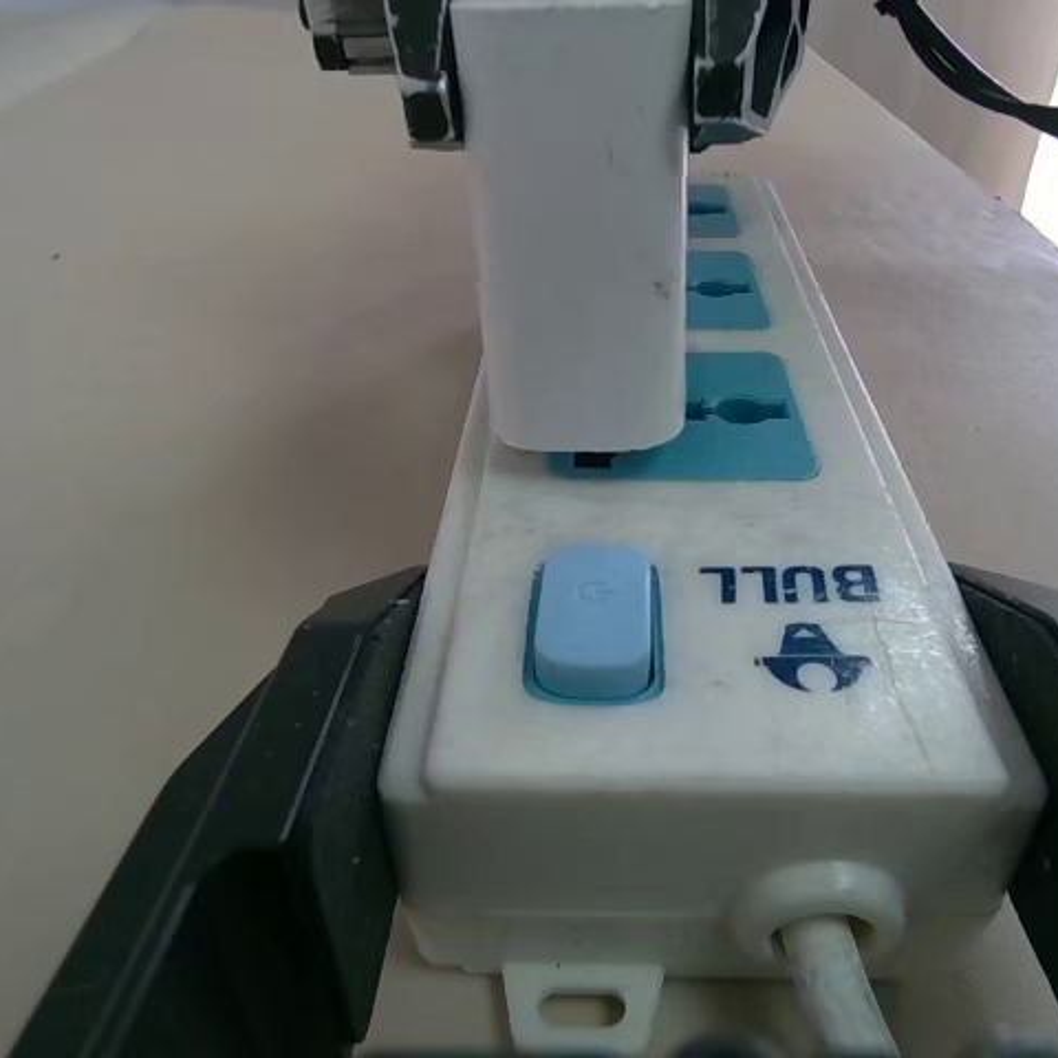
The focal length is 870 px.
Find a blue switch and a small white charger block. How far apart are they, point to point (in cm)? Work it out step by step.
Blue switch: at (591, 651), depth ≈ 8.0 cm
Small white charger block: at (827, 761), depth ≈ 7.4 cm
Offset across the image ≈ 2.2 cm
Depth offset = 8.0 − 7.4 = 0.6 cm
Total distance = √(offset across the image² + depth offset²) = √(2.2² + 0.6²) = 2.3 cm
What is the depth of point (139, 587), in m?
0.132
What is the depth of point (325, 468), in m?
0.159
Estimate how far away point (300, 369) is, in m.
0.188
